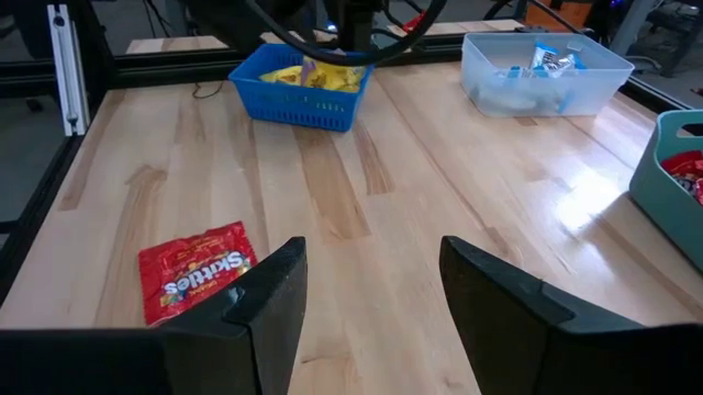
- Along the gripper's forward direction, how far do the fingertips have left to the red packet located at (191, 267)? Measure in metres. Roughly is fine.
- Roughly 0.14 metres.
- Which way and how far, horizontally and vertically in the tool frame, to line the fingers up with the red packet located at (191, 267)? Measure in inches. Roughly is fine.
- The gripper should go 5 inches left and 4 inches down.
